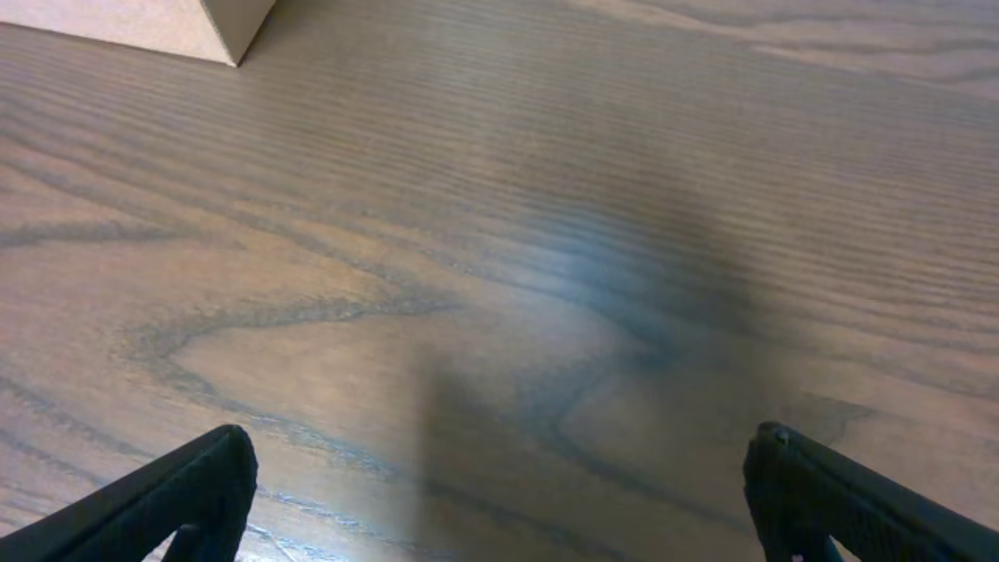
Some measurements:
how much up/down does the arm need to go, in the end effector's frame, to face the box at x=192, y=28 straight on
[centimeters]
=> Up 8.0 cm.
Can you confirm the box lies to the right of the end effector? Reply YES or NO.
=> NO.
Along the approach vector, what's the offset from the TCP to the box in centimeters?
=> ~17.4 cm.
